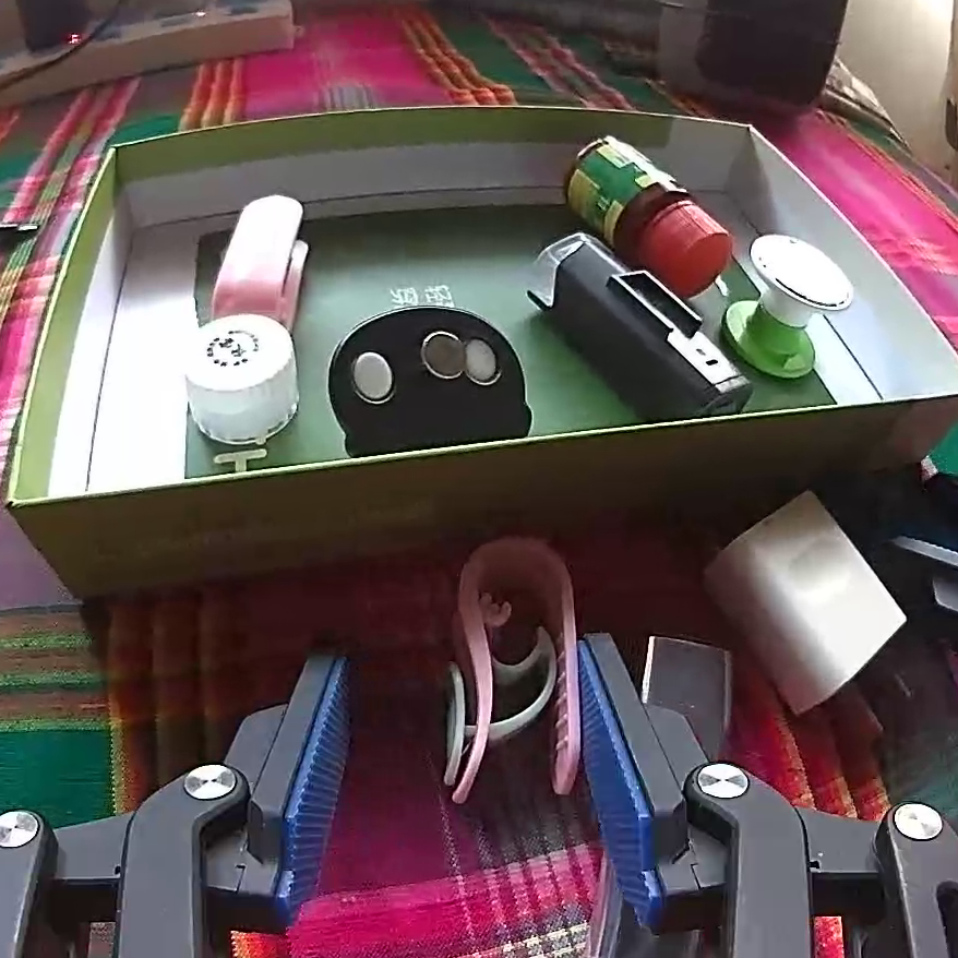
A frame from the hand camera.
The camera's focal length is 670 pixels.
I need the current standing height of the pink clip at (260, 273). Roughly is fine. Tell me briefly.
Its top is 1in up.
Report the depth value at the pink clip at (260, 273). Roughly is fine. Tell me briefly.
I'd estimate 6in.
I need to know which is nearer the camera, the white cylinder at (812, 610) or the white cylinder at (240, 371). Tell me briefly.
The closer one is the white cylinder at (812, 610).
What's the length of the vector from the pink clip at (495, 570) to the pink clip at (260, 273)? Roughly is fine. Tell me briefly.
roughly 4in
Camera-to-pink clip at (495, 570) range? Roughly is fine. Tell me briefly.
About 5in.
